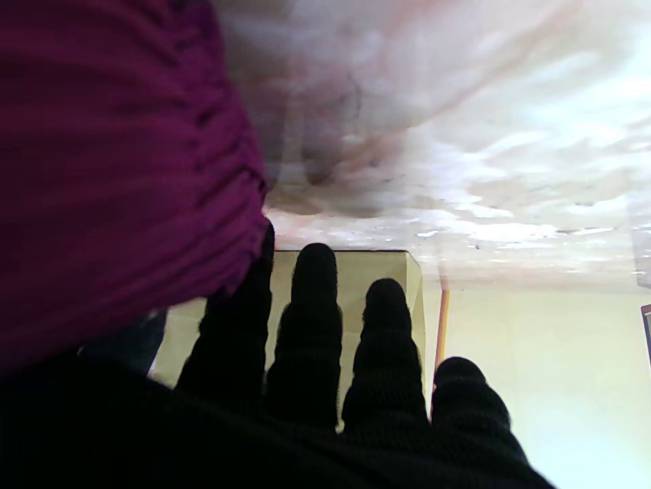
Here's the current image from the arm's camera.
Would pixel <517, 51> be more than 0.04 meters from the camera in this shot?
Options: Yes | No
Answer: Yes
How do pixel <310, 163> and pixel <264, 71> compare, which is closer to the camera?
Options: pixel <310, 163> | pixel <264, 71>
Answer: pixel <264, 71>
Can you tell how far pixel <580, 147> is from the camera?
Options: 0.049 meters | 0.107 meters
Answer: 0.107 meters
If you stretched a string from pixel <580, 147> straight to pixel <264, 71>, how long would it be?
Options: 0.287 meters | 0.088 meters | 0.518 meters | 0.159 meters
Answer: 0.088 meters
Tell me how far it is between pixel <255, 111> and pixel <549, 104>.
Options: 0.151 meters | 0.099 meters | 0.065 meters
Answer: 0.065 meters
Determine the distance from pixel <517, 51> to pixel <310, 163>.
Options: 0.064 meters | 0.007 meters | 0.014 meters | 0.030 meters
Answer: 0.064 meters
